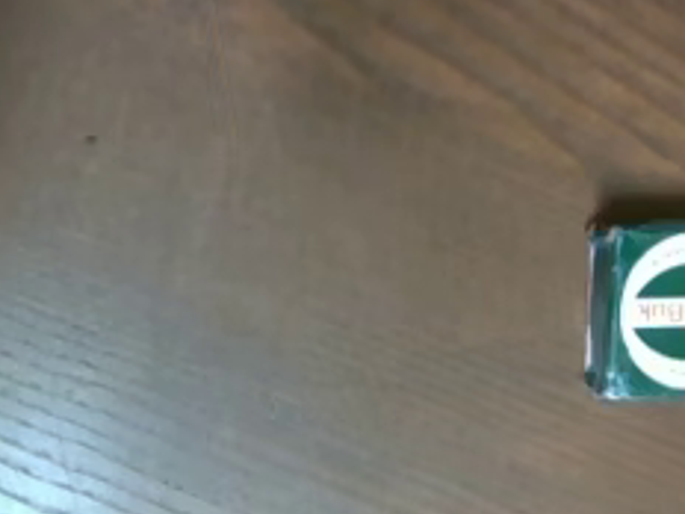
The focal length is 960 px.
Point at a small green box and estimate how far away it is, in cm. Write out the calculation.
Position in the image: (680, 273)
Endpoints: (677, 395), (680, 221)
Size in the image = √((680 − 677)² + (395 − 221)²) = 174 px
Physical size ≈ 6.3 cm
Depth = focal length × physical size / size in the image = 960 × 6.3 / 174 = 34.8 cm
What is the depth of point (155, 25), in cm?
33.0
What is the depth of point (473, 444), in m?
0.360
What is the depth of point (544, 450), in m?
0.365
